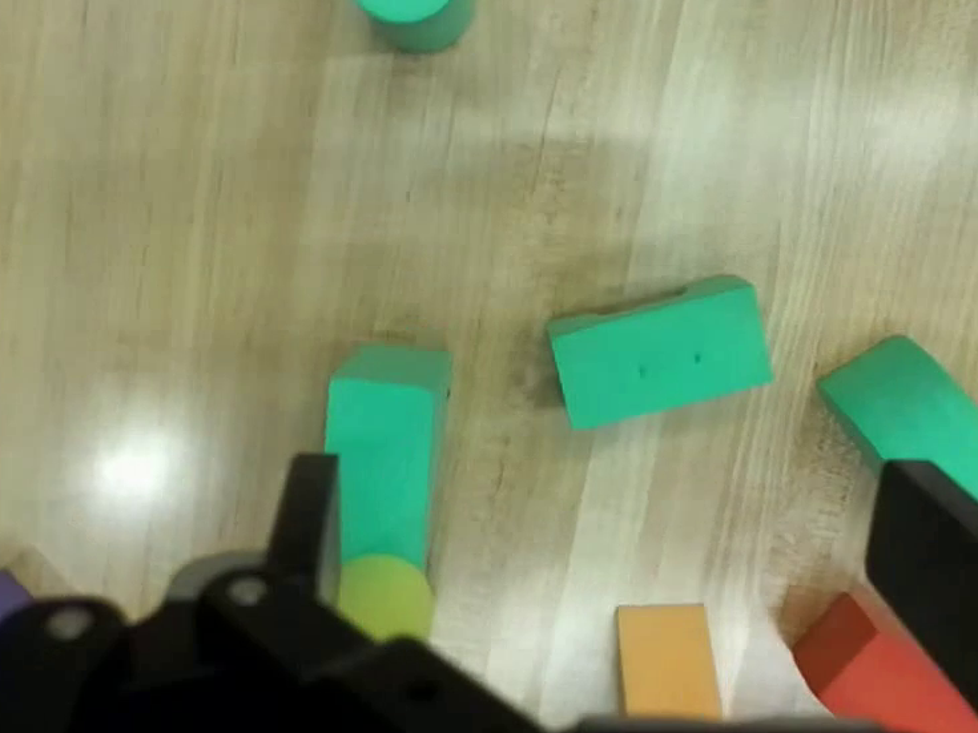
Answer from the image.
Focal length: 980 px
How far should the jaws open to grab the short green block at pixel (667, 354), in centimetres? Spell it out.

four centimetres

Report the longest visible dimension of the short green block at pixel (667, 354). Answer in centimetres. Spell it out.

seven centimetres

